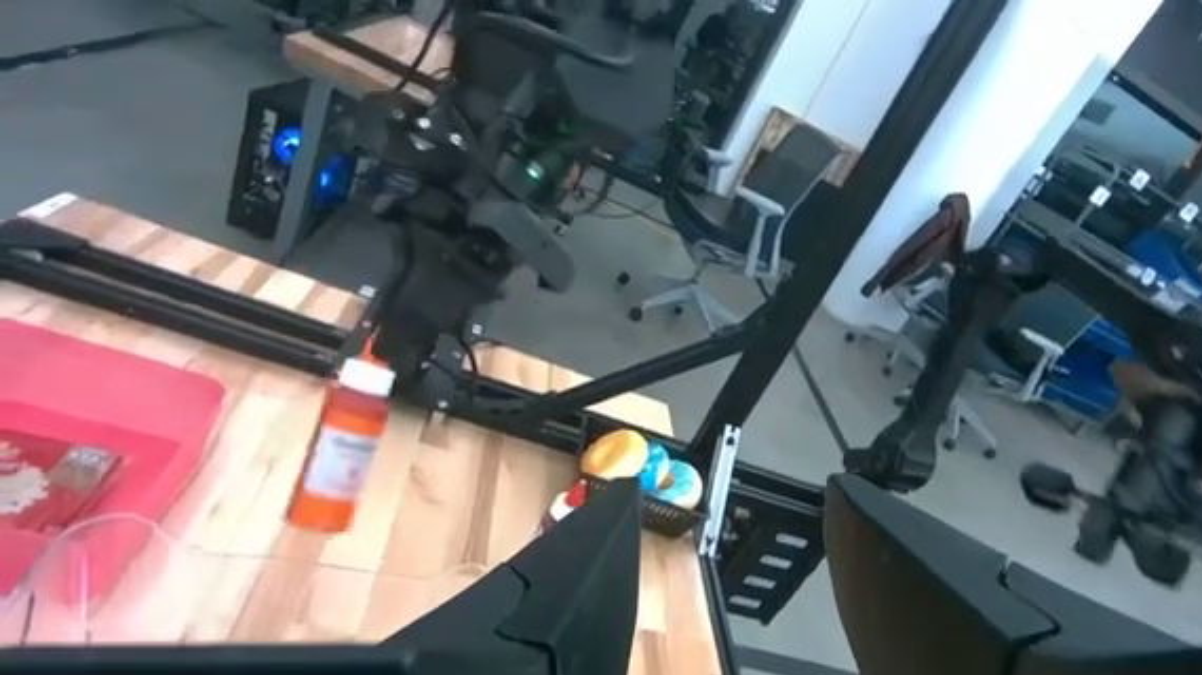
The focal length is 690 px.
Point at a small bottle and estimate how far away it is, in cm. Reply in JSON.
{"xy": [353, 418], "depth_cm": 37.3}
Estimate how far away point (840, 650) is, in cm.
210.6
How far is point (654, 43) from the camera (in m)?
0.37
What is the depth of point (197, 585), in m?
0.48
